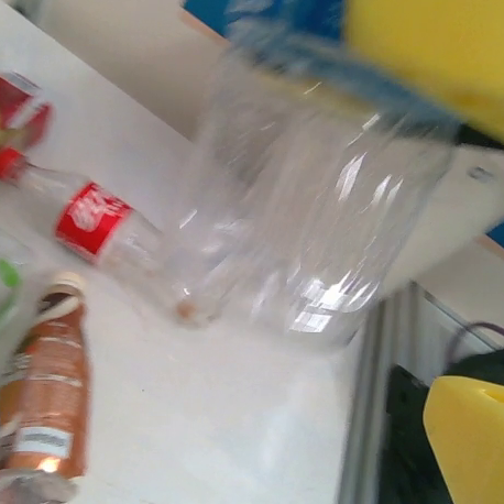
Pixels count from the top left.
In the end effector's frame, the white printed label at [45, 440]'s up/down displacement from the approach line is 12.4cm down.
The remaining forward travel before the fingers are even with the white printed label at [45, 440] is 9.0cm.
Relative to the end effector, the white printed label at [45, 440] falls on the left.
